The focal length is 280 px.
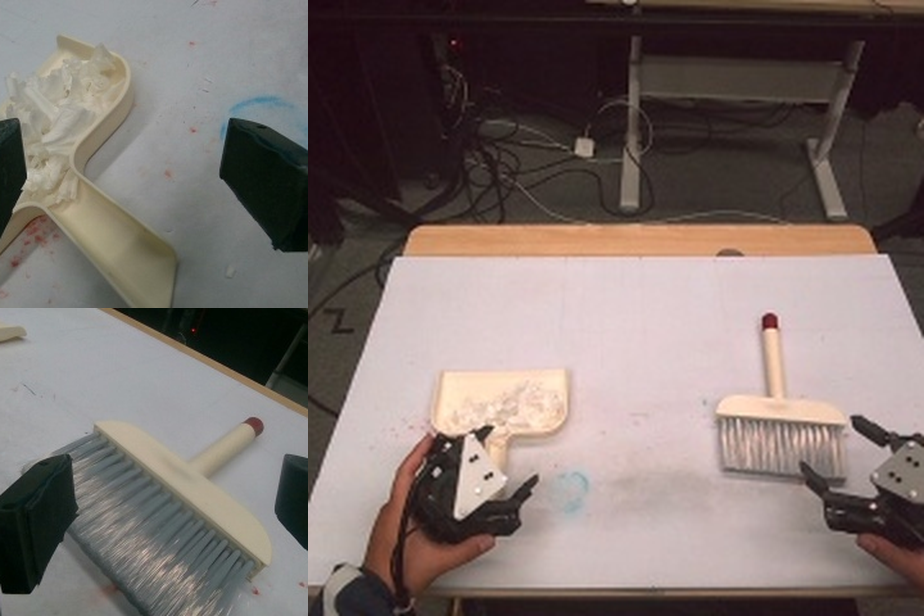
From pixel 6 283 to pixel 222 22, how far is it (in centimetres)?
21.0

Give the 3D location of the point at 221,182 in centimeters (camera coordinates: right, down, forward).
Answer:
(3.2, 1.4, 14.1)

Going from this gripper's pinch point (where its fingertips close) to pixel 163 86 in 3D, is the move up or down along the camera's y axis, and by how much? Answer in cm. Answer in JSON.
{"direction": "up", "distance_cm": 3.8}

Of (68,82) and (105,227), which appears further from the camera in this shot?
(68,82)

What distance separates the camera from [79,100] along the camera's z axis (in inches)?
6.36

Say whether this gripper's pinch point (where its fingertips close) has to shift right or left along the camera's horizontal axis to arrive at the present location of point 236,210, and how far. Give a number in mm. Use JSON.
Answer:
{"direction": "right", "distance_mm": 49}

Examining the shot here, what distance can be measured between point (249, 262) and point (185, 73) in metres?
0.116

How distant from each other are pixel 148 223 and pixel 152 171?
0.095 feet

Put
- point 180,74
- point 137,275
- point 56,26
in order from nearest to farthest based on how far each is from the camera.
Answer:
1. point 137,275
2. point 180,74
3. point 56,26

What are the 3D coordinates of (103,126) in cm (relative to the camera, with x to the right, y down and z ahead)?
(-2.9, -1.5, 15.4)

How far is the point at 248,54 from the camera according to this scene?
18.1cm

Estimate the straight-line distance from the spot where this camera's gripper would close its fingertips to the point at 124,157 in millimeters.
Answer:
53

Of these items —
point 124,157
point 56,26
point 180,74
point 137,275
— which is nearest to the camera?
point 137,275

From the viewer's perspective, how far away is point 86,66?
0.174 metres

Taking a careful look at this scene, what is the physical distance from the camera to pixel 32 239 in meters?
0.142

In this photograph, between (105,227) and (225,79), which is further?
(225,79)

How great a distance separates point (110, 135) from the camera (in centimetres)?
16.7

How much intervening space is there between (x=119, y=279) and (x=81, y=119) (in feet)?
0.270

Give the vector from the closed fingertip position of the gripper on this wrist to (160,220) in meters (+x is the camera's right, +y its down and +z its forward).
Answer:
(0.016, 0.036, 0.029)

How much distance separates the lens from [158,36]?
0.682 feet

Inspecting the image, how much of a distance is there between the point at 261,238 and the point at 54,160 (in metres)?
0.105

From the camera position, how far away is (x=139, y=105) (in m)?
0.177

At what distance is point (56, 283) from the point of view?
128mm

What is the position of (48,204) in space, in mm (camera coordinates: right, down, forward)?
(-59, 28, 148)

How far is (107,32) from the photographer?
0.738 feet

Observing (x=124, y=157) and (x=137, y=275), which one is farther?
(x=124, y=157)

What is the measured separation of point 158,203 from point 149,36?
0.434ft
